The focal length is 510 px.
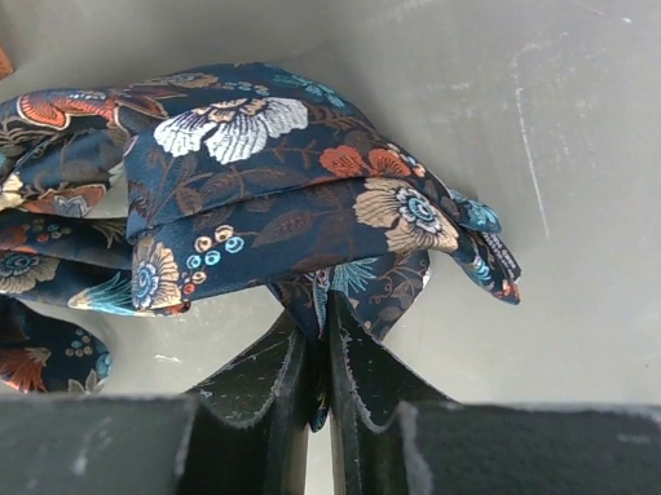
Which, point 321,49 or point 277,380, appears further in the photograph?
point 321,49

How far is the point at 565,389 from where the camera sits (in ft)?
0.615

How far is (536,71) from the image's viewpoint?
0.471 feet

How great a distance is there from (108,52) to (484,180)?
0.411 feet

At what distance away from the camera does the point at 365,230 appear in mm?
94

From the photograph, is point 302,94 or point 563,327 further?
point 563,327

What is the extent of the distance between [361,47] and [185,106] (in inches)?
2.52

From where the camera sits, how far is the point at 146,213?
0.314ft

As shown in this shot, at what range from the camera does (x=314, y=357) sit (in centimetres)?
10.9

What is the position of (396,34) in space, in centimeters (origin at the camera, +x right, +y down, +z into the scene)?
(1.9, -6.2, 14.4)

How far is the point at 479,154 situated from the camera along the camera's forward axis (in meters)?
0.156

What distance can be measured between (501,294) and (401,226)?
0.208 ft

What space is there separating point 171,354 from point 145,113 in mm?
127

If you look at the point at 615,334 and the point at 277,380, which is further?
the point at 615,334

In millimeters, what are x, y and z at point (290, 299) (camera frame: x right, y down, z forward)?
(-8, 11, 108)

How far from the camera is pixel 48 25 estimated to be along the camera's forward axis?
6.13 inches

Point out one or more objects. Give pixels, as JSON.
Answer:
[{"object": "navy floral tie", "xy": [269, 198]}]

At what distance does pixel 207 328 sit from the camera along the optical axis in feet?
0.645
